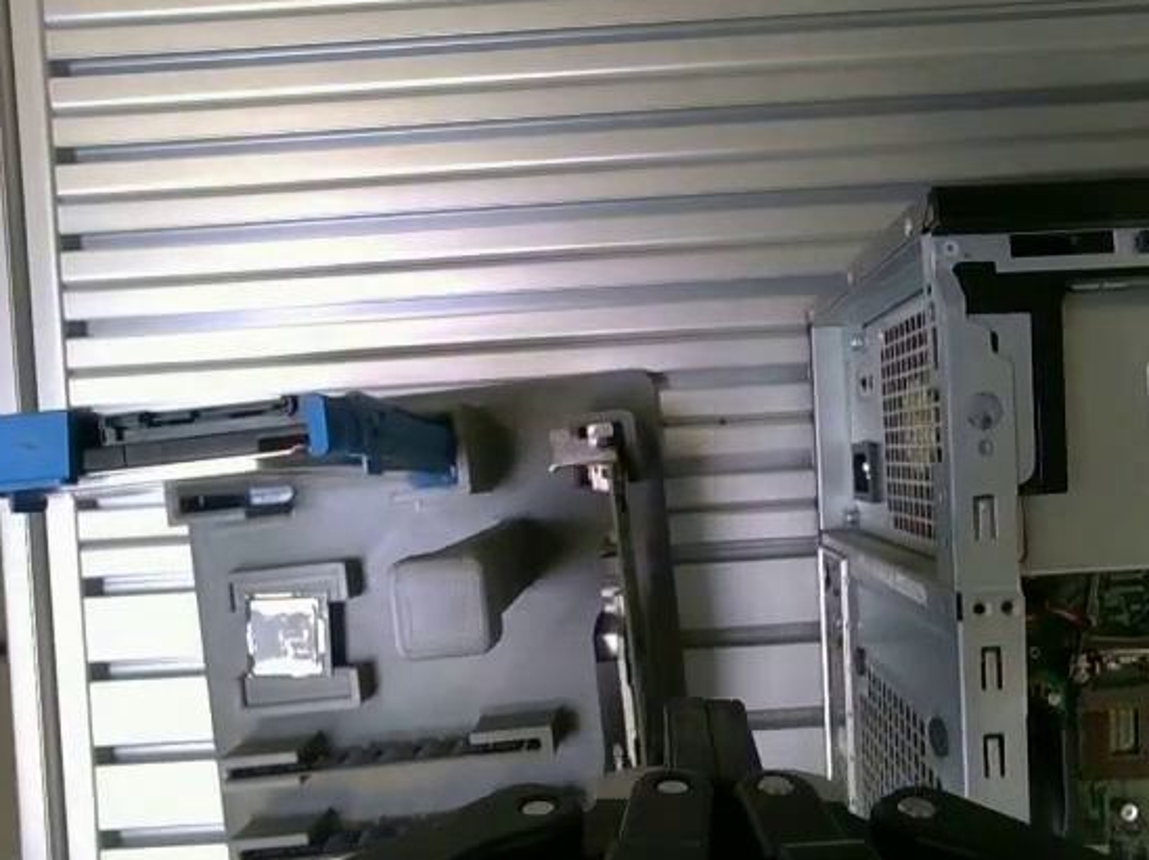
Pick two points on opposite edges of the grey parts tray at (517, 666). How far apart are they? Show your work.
Actual size ≈ 21.4 cm
Edge pixels: (203, 632), (671, 575)
Size in the image = √((671 − 203)² + (632 − 575)²) = 471 px
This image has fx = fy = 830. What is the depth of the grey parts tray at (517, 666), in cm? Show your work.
Depth = focal length × actual size / size in the image = 830 × 21.4 / 471 = 37.7 cm
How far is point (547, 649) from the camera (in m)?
0.371
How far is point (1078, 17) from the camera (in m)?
0.366
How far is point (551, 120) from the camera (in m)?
0.372
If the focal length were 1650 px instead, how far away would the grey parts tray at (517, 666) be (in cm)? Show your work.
Depth = focal length × actual size / size in the image = 1650 × 21.4 / 471 = 75.0 cm
